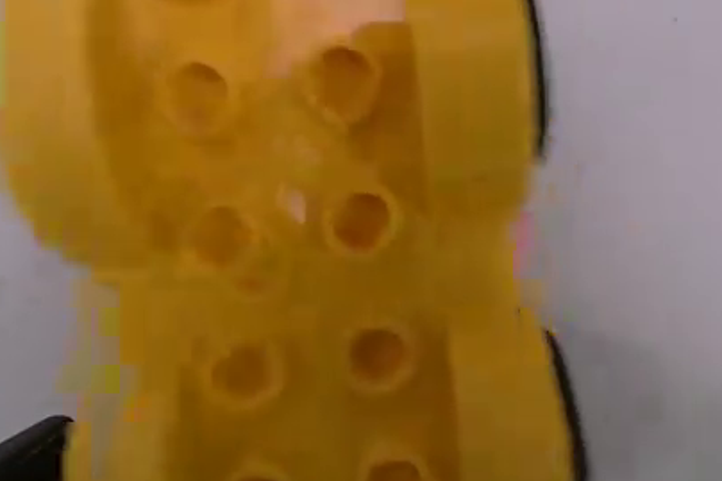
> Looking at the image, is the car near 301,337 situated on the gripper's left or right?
It's left for the car near 301,337.
